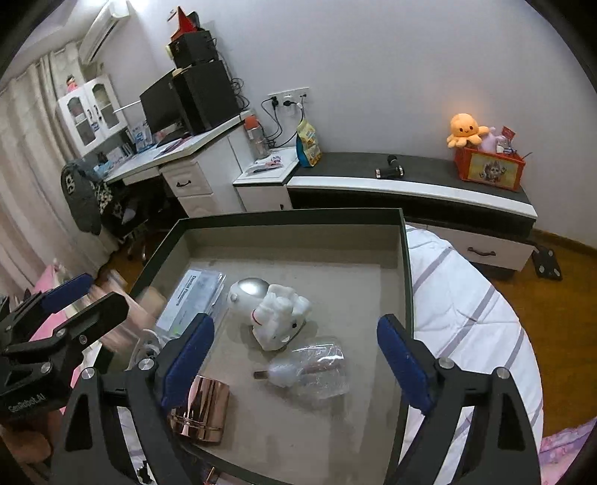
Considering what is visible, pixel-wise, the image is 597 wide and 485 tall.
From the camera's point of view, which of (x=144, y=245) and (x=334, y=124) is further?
(x=144, y=245)

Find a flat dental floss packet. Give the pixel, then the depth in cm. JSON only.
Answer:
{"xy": [191, 299], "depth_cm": 21.5}

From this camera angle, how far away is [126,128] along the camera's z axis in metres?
1.558

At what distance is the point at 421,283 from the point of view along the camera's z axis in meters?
0.198

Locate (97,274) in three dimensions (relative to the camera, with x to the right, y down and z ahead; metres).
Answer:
(-2.072, 0.193, 1.755)

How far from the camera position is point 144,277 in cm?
23.3

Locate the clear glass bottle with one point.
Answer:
(313, 367)

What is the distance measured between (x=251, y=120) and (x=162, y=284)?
1125mm

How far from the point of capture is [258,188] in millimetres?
1084

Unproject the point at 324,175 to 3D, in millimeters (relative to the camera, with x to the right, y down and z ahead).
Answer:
(137, -367, 1001)

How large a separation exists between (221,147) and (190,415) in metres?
1.127

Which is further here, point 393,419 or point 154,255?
point 154,255

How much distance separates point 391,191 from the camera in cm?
81.5

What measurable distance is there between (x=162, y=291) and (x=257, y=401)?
0.184 meters

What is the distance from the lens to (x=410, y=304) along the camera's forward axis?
0.447ft

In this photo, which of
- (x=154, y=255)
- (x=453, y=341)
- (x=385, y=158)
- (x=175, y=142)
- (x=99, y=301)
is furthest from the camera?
(x=175, y=142)

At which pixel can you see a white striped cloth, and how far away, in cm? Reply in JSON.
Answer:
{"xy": [466, 309], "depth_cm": 16.5}

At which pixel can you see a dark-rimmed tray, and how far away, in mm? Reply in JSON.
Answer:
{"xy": [405, 261], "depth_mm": 168}

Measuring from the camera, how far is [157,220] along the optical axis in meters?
1.666

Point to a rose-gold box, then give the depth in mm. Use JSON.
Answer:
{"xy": [200, 409], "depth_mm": 131}

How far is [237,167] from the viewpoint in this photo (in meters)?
1.133

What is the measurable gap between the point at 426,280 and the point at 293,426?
0.177 metres
